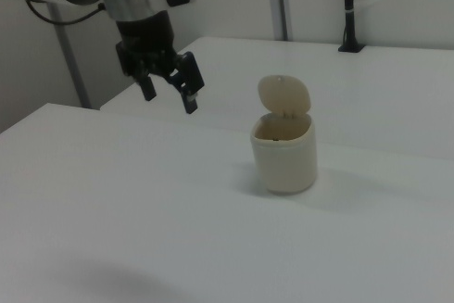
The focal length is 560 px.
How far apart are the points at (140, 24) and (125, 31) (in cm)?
2.4
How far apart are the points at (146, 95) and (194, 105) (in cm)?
9.8
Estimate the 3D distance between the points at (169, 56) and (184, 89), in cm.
5.4
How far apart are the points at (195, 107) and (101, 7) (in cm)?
19.8
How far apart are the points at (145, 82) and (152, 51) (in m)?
0.114
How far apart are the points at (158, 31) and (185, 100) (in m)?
0.115
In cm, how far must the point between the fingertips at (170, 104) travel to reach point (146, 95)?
4.5
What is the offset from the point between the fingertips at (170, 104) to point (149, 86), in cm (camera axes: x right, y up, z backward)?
-3.7, 3.0, -1.0
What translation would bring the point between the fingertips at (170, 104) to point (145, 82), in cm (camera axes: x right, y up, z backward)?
-4.1, 3.5, -0.1
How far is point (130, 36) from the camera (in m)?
0.795
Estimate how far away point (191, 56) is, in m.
0.820
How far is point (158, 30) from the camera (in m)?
0.797
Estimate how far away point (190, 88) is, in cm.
83.3
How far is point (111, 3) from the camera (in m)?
0.758
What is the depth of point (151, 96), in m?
0.932
